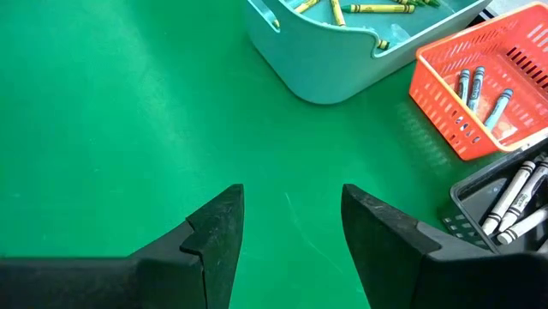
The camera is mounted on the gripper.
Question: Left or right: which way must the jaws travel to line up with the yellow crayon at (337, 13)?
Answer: right

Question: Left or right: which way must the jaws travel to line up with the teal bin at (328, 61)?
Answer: right

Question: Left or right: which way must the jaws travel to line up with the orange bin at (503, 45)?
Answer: right

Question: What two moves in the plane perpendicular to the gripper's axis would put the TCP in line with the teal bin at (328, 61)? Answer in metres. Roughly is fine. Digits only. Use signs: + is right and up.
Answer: [0.03, 0.05]

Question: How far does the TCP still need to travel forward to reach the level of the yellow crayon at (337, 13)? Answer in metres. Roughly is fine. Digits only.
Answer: 0.28

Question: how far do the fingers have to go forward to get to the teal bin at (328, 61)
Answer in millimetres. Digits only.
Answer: 129

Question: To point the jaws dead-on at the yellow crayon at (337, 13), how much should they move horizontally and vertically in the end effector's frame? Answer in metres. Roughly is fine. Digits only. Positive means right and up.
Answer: [0.07, 0.09]

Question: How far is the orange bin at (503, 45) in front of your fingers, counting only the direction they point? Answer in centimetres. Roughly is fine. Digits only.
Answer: 23

